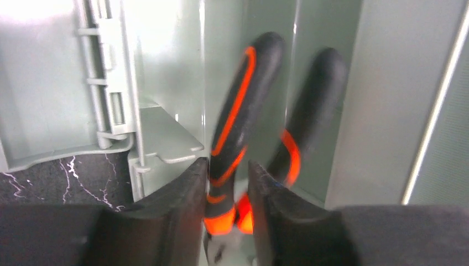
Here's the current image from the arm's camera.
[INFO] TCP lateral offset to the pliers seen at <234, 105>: right by 4 mm
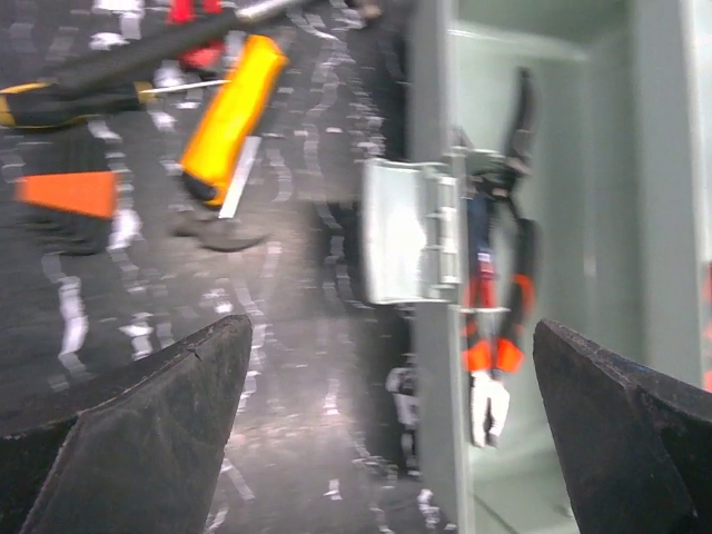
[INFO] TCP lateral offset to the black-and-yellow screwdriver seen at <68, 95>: left by 198 mm
